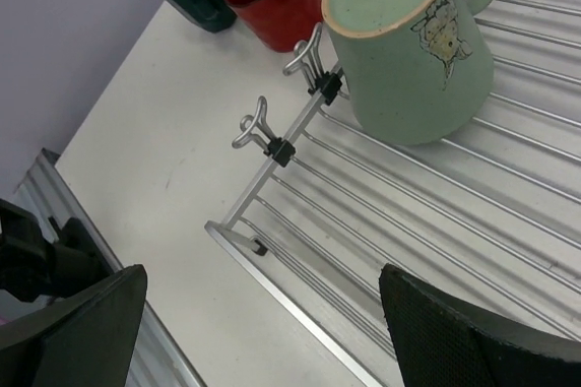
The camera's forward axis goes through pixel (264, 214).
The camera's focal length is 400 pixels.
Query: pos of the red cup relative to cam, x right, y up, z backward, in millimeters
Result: (16, 207, -396)
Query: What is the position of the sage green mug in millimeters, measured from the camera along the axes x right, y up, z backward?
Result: (87, 91, -229)
